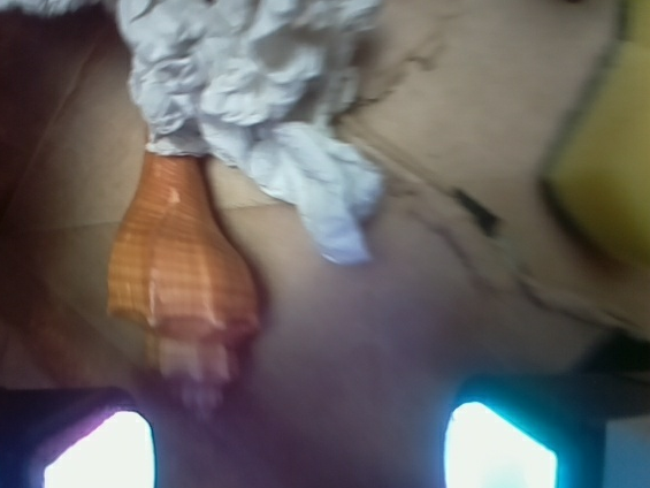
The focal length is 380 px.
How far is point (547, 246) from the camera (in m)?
0.083
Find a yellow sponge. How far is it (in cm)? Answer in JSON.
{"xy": [619, 149], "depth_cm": 6.0}
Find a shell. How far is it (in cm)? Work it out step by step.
Position in the image: (176, 273)
Opposite edges: (134, 194), (222, 384)
Size in pixels = √((222 - 134)² + (384 - 194)²) = 209 px
Physical size ≈ 4.7 cm
Distance from the camera = focal length · physical size / size in pixels = 380 · 4.7 / 209 = 8.5 cm
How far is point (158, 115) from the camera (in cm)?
7.2
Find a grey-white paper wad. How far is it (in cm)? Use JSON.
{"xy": [245, 81], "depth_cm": 6.5}
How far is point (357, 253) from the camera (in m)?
0.077
